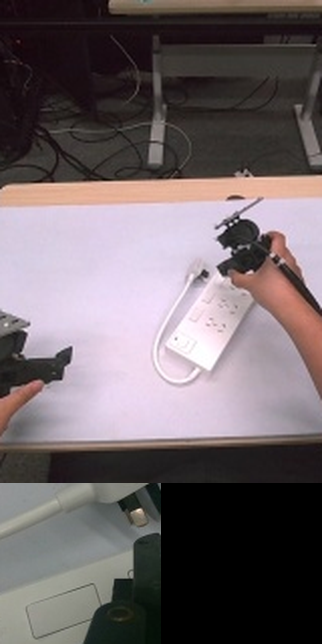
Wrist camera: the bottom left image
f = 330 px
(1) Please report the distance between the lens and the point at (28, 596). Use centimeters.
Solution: 14 centimeters
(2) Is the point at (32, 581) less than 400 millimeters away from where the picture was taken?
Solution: Yes
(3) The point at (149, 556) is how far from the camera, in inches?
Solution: 3 inches
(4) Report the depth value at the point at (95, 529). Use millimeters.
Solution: 169 millimeters
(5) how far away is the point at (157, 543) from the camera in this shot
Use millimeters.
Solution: 91 millimeters
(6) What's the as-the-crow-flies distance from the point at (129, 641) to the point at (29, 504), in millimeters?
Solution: 129 millimeters
